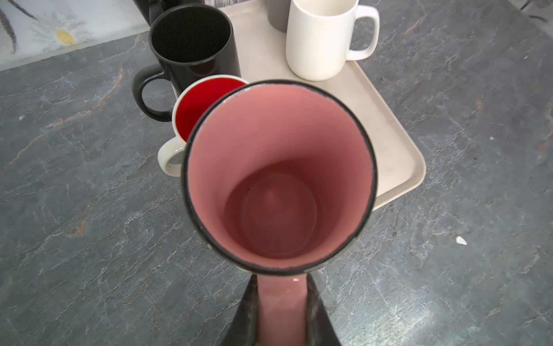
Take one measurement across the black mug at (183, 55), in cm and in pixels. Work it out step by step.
True size ≈ 11.7 cm
Edges: (132, 88), (232, 25)
Apparent size = sqrt((232 - 132)^2 + (88 - 25)^2) = 118 px
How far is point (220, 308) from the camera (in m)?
0.200
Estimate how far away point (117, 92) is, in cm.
28.1
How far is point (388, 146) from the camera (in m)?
0.268
